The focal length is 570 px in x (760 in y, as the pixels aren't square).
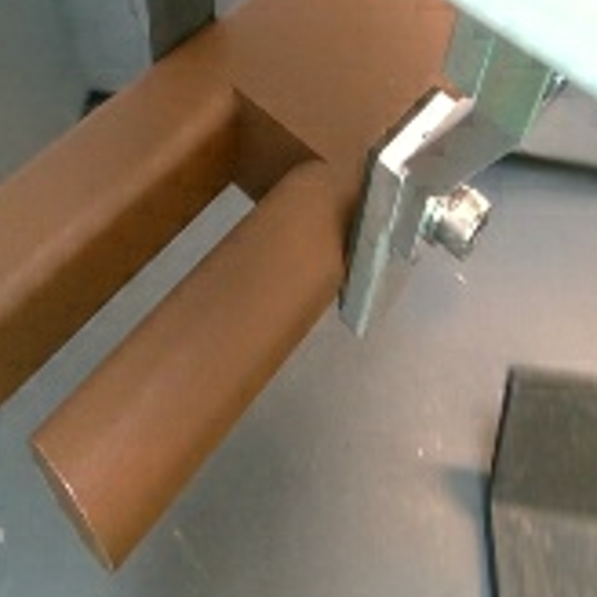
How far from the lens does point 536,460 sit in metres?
0.224

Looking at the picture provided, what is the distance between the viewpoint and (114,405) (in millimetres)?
107

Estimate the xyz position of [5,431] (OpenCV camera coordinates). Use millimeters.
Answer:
(-120, 41, 221)

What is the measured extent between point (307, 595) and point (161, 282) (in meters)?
0.123

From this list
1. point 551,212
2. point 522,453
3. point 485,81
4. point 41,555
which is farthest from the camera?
point 551,212

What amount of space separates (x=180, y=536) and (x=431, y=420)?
0.110 m

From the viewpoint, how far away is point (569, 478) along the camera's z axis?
0.741 feet

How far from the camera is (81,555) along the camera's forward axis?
20.4 centimetres

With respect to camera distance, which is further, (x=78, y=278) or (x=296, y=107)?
(x=296, y=107)

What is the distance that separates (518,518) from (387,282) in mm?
125

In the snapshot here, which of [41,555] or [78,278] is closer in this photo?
[78,278]

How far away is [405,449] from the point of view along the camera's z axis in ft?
0.790

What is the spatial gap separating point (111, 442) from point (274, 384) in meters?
0.145

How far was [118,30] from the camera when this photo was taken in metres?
0.302

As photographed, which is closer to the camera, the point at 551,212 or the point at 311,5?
the point at 311,5

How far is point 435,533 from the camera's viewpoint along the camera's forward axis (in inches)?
8.91

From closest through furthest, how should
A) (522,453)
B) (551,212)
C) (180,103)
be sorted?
1. (180,103)
2. (522,453)
3. (551,212)

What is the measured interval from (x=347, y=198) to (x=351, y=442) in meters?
0.116

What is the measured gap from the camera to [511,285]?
28.6 cm

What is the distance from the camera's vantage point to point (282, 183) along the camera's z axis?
0.474ft

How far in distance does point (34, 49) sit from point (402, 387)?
220 mm

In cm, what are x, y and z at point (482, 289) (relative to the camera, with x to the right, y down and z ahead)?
(8.7, -0.3, 28.3)

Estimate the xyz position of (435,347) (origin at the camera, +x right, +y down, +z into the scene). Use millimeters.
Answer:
(60, 17, 265)
